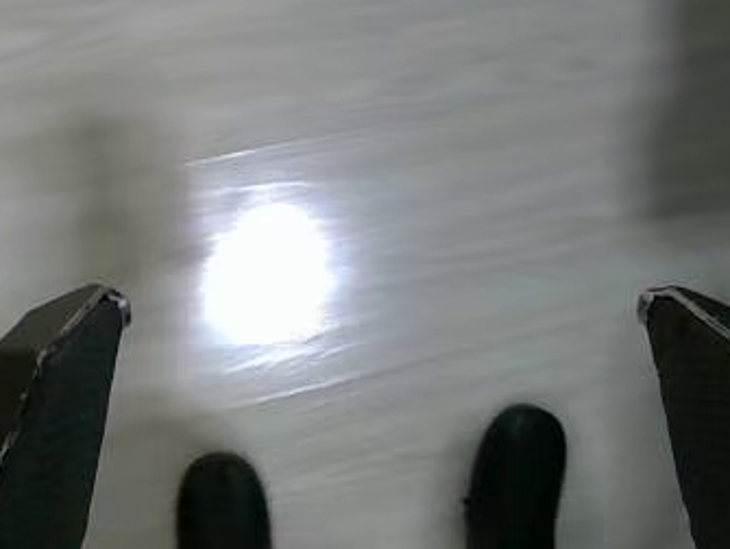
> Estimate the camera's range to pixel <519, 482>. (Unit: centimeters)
about 64.8 cm
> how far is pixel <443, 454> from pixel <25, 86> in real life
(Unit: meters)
about 0.403 m
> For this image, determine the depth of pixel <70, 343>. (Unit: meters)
about 0.090 m
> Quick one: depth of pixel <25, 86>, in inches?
about 23.8 in
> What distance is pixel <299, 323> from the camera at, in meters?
about 0.656 m
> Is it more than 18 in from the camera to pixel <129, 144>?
yes
